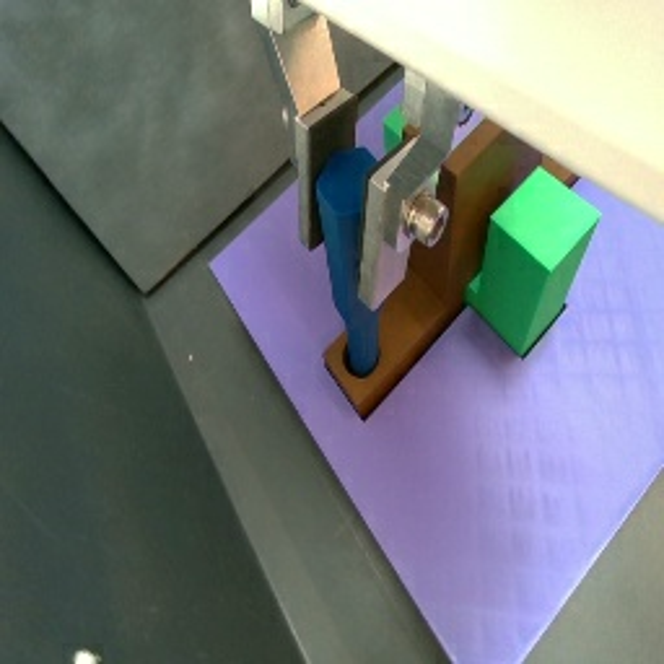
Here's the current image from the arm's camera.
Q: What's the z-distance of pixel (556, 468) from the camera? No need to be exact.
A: 18 centimetres from the camera.
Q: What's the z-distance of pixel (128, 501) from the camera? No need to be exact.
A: 19 centimetres from the camera.
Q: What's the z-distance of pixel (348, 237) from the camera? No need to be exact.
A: 14 centimetres from the camera.
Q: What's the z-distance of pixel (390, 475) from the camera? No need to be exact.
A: 19 centimetres from the camera.
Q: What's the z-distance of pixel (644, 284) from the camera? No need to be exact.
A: 20 centimetres from the camera.
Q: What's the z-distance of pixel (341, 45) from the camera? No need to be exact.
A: 36 centimetres from the camera.
